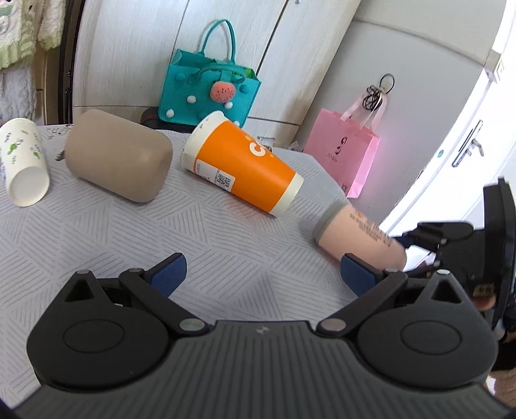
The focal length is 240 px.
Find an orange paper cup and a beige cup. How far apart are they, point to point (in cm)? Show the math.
Orange paper cup: pixel (219, 151), depth ≈ 26.1 cm
Beige cup: pixel (342, 230), depth ≈ 25.1 cm
Gap in the image plane ≈ 16.1 cm
Depth gap = 26.1 - 25.1 = 1.0 cm
Total distance = √(gap in the image plane² + depth gap²) = √(16.1² + 1.0²) = 16.1 cm
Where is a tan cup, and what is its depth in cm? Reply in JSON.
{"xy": [122, 156], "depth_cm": 19.4}
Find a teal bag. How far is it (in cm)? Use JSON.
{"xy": [201, 85], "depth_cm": 63.2}
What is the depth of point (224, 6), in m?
0.625
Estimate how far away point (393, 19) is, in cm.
67.1
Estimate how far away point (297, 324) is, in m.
0.060
